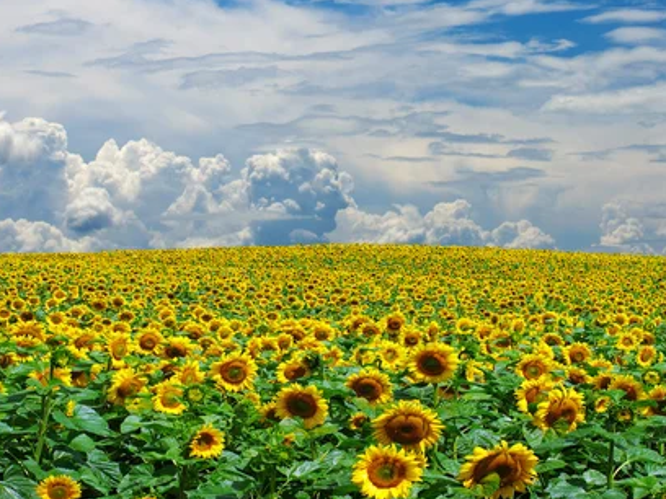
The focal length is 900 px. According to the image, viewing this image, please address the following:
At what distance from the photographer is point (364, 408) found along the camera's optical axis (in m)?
5.67

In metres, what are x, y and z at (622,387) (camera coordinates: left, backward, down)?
(-2.04, -6.44, 0.97)

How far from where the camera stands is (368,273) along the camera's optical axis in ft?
118

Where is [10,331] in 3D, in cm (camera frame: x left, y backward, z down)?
(286, -792, 73)

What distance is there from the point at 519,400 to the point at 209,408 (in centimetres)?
206

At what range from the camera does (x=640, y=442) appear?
6413 millimetres

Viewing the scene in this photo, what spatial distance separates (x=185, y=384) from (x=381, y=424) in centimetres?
187

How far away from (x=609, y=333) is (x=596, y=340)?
48.4 inches

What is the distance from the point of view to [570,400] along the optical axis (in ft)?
18.4

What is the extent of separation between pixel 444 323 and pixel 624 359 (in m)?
5.05

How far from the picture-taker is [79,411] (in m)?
5.57

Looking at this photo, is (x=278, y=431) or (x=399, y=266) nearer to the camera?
(x=278, y=431)

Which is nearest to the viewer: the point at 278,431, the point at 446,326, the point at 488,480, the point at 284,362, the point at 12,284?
the point at 488,480

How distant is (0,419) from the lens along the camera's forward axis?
18.1 feet

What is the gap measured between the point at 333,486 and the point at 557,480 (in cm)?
133

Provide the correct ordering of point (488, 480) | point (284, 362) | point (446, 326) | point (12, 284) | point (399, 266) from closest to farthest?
point (488, 480)
point (284, 362)
point (446, 326)
point (12, 284)
point (399, 266)

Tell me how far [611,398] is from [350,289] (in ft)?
54.3

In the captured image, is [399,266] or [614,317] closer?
[614,317]

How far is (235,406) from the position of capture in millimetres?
6108

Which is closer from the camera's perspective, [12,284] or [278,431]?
[278,431]

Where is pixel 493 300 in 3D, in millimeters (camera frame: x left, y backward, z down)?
(-3873, -21960, 1243)

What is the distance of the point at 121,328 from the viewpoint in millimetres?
8941

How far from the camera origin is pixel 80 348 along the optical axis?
7.11 m
